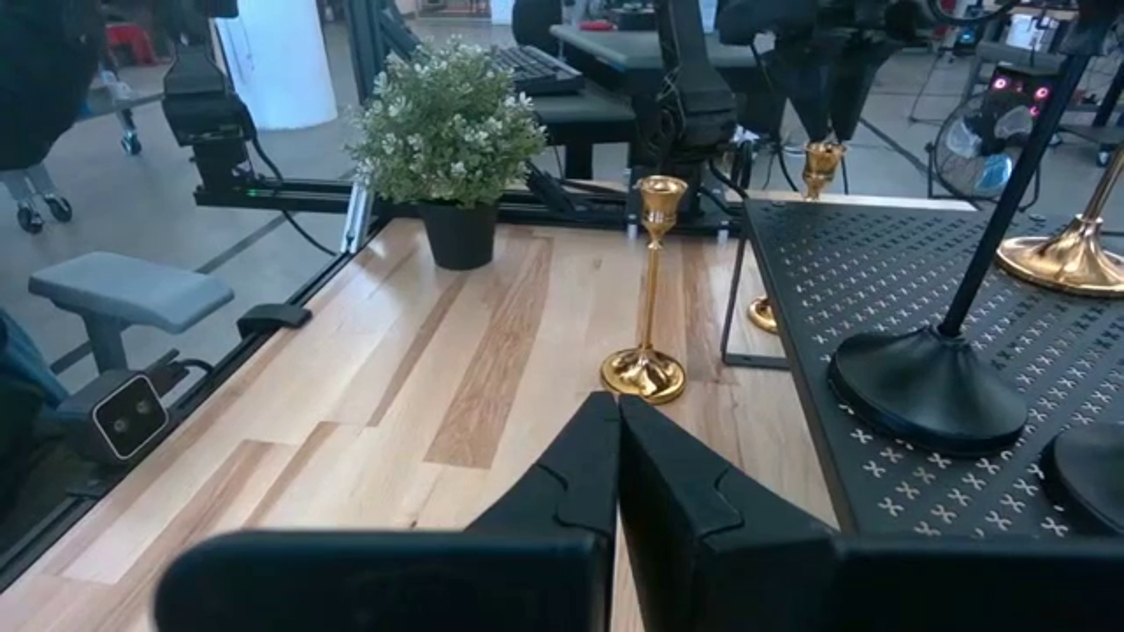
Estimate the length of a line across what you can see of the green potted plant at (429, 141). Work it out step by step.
True span ≈ 14.7 cm
Opposite edges: (364, 111), (513, 181)
Span in the image = √((513 − 364)² + (181 − 111)²) = 165 px
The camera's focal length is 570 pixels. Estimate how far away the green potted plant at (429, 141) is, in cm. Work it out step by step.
Depth = focal length × true span / span in the image = 570 × 14.7 / 165 = 50.8 cm
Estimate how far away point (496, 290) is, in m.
0.587
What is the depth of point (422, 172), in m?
0.508
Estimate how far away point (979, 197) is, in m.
2.908
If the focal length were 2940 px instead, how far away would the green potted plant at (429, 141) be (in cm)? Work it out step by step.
Depth = focal length × true span / span in the image = 2940 × 14.7 / 165 = 261.9 cm
